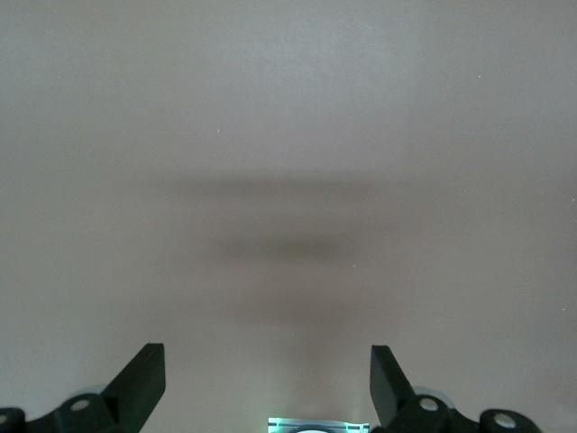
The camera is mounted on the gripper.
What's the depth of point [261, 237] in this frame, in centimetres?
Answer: 55.7 cm
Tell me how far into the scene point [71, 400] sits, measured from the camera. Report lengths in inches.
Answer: 4.1 in
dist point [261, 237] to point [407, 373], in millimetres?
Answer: 371 mm
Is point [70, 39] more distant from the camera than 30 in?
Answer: no
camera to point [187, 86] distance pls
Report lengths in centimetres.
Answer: 49.0 cm
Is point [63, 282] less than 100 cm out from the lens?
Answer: yes
